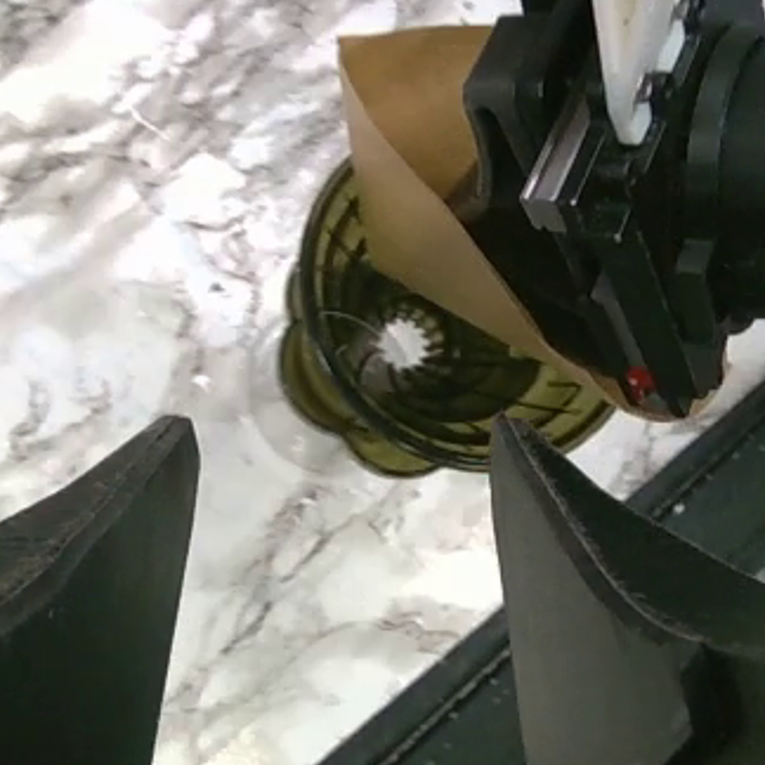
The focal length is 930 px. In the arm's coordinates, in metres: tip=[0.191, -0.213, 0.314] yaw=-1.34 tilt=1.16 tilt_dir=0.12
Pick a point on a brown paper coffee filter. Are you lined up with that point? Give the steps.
Brown paper coffee filter: pixel (428, 154)
Where the gripper would land if it went straight down: (205, 531)
Error right in the picture ~ 0.035 m
Error up in the picture ~ 0.085 m
Picture right, in the arm's axes = (cos(yaw), sin(yaw)) = (cos(-1.34), sin(-1.34)) = (0.229, -0.973)
Picture up, in the arm's axes = (-sin(yaw), cos(yaw)) = (0.973, 0.229)
Move = error right * picture right + error up * picture up = 0.035 * (0.229, -0.973) + 0.085 * (0.973, 0.229) = (0.091, -0.015) m
New position = tip + move = (0.191, -0.213) + (0.091, -0.015) = (0.282, -0.228) m
Distance to move = sqrt(0.091**2 + (-0.015)**2) = 0.092 m
Lined up (within 0.02 m)? 0.092 >= 0.02, so no
